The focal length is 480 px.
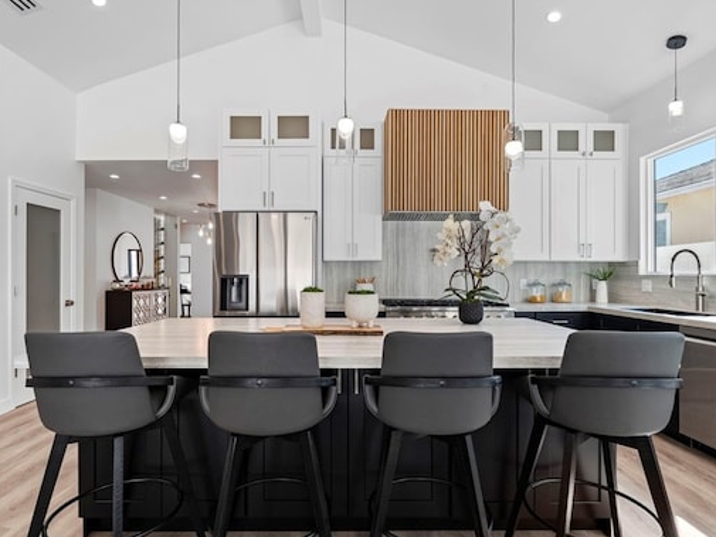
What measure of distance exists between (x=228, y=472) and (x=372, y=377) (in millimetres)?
601

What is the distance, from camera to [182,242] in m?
11.9

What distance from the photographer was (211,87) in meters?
4.93

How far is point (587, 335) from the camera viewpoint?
5.40ft

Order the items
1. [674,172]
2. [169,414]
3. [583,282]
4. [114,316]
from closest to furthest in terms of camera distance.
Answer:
[169,414] → [674,172] → [583,282] → [114,316]

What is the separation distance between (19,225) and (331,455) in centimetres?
370

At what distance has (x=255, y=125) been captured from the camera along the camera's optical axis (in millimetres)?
4490

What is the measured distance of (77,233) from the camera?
16.3 feet

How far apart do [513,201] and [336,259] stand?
180 centimetres

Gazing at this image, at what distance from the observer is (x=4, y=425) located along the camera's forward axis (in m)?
3.59

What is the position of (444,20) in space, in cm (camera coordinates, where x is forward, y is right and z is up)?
(432, 77, 221)

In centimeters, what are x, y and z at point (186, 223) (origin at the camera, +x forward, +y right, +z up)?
(1143, -412, 108)

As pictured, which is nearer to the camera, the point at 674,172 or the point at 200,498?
the point at 200,498

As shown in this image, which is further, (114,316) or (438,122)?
(114,316)

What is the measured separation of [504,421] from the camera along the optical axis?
2.11 m

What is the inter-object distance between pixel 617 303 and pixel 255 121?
3937 mm

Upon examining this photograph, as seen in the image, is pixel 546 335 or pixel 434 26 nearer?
pixel 546 335

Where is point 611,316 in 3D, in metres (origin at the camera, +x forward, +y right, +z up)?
(4.00, 2.09, -0.40)

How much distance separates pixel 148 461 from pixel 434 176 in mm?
3201

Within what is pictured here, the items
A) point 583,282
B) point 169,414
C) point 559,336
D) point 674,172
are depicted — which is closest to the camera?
point 169,414

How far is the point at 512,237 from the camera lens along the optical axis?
2.55m

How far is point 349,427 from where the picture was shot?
209cm

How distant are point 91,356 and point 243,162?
124 inches
